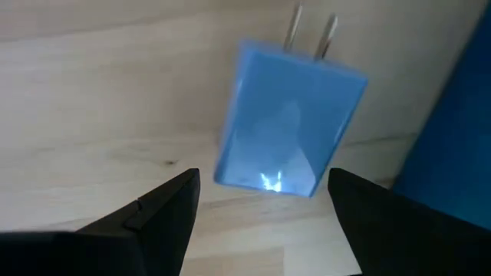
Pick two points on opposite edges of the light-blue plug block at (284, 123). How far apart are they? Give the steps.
Physical size ~ 4.2 cm
Opposite edges: (228, 111), (341, 135)
Size in pixels = sqrt((341 - 228)**2 + (135 - 111)**2) = 116 px
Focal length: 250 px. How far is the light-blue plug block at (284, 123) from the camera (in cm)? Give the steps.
Distance from the camera = focal length * physical size / size in pixels = 250 * 4.2 / 116 = 9.1 cm
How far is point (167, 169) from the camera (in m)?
0.13
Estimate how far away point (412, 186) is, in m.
0.13
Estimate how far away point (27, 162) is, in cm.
12.0
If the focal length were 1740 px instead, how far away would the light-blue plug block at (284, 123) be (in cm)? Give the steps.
Distance from the camera = focal length * physical size / size in pixels = 1740 * 4.2 / 116 = 63.0 cm
